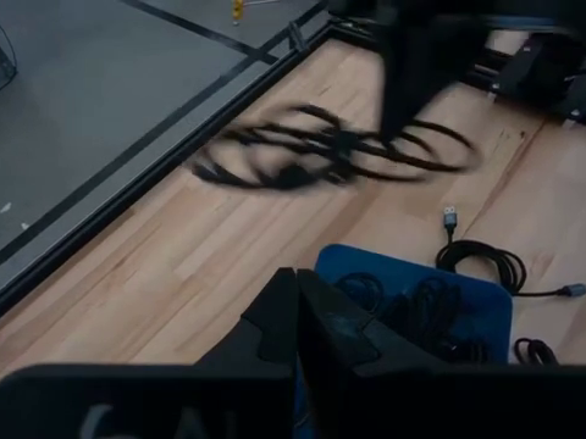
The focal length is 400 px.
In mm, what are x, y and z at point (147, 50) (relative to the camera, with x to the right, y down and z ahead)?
(-855, -988, 2248)

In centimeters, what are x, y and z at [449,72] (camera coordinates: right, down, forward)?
(10.2, -9.6, 26.7)

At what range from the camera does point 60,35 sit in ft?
7.87

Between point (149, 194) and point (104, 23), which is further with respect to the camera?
point (104, 23)

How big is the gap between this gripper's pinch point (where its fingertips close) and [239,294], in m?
0.38

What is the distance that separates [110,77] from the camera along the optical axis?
2.13 m

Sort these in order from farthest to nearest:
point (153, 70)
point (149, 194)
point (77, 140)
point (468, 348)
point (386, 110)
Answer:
point (153, 70), point (77, 140), point (149, 194), point (468, 348), point (386, 110)

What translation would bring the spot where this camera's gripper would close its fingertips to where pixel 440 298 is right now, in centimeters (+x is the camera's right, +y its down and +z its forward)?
(14.1, 5.7, 28.7)

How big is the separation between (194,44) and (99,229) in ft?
6.64

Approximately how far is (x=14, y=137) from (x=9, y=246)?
0.69m

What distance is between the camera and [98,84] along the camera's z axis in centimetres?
209.6

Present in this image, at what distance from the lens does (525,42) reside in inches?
25.56

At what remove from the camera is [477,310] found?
41.0 centimetres

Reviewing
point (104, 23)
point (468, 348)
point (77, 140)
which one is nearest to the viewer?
point (468, 348)

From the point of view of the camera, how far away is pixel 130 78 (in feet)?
6.92

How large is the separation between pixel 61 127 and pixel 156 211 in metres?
1.75

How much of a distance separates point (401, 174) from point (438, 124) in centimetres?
11.7

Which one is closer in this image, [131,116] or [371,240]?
[371,240]

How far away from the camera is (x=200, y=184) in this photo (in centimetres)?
57.6

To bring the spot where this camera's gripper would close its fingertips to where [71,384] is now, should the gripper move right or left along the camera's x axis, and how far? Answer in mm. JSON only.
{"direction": "left", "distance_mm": 21}

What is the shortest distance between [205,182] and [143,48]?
2.08 metres

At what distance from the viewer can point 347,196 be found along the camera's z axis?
0.55 metres

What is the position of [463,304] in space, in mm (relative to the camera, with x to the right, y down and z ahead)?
(170, 85, 408)

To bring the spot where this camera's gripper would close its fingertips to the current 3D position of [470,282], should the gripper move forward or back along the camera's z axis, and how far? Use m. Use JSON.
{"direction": "forward", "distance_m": 0.286}

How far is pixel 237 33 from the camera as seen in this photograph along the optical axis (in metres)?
2.29

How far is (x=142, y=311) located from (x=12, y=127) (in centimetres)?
203.8

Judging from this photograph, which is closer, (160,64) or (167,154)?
(167,154)
